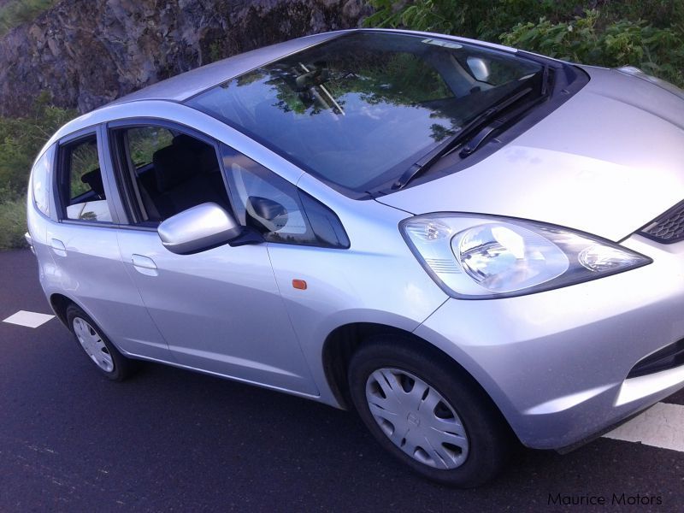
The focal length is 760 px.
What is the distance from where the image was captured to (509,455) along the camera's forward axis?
2.88m

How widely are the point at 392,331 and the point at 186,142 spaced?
1594 mm

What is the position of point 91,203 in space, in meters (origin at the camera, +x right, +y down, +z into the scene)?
(-1.44, -0.30, 4.36)

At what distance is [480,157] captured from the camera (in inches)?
118

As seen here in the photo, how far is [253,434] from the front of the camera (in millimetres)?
3891

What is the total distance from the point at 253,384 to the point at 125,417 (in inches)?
46.8

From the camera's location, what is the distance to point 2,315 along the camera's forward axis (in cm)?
678

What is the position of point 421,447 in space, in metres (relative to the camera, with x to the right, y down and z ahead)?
(0.32, 0.77, 3.08)

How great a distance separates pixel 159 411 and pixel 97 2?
14.2m

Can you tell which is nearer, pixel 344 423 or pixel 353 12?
pixel 344 423

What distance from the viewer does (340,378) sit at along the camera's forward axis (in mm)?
3213

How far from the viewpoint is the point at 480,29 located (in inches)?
263

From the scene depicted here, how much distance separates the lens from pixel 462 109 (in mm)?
3562

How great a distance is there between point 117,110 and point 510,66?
6.79 feet

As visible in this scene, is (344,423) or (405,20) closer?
(344,423)

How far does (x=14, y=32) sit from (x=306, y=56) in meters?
18.3

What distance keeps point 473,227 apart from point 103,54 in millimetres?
15491

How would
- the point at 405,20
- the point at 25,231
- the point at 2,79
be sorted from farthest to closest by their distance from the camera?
the point at 2,79 > the point at 25,231 > the point at 405,20

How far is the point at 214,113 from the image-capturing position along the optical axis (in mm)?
3482

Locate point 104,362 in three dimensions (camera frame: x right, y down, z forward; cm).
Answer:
(-151, 68, 486)

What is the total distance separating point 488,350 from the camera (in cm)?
252

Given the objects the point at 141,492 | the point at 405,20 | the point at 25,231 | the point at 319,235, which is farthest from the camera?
the point at 25,231

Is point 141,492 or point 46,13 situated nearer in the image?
point 141,492
